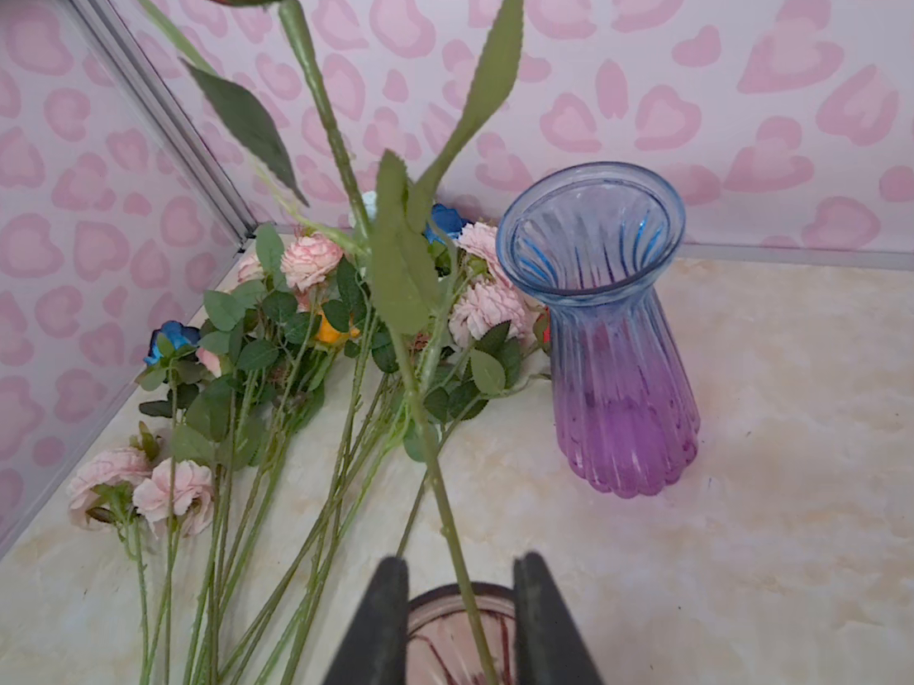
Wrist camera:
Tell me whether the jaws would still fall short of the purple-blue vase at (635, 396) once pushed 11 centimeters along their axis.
Yep
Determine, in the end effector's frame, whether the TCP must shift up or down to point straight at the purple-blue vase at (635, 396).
Down
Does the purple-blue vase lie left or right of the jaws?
right
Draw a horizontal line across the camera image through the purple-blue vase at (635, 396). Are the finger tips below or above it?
Below
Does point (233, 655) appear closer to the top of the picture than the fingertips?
Nope
